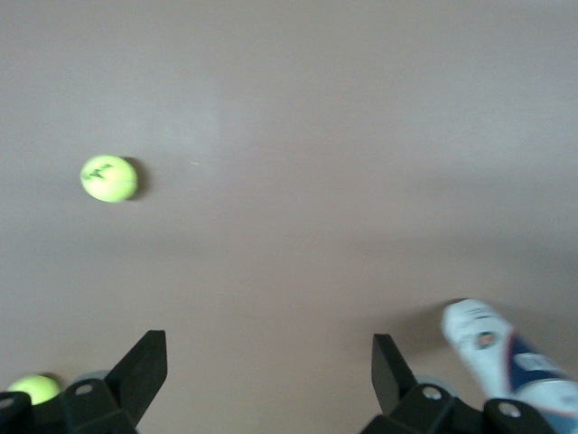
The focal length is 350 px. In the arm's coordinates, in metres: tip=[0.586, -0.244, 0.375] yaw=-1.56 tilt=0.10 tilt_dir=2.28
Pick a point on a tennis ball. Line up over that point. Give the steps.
Tennis ball: at (107, 175)
Where the gripper would land: (305, 223)
Offset right in the image: about -0.274 m
Offset up in the image: about 0.079 m
Image right, in the arm's axes = (cos(yaw), sin(yaw)) = (cos(-1.56), sin(-1.56)) = (0.011, -1.000)
Image up, in the arm's axes = (-sin(yaw), cos(yaw)) = (1.000, 0.011)
Move = offset right * image right + offset up * image up = -0.274 * (0.011, -1.000) + 0.079 * (1.000, 0.011) = (0.076, 0.275) m
New position = tip + move = (0.586, -0.244) + (0.076, 0.275) = (0.662, 0.031) m
Distance to move = sqrt(0.076^2 + 0.275^2) = 0.285 m
Lined up before moving (within 0.02 m)? 0.285 >= 0.02, so no
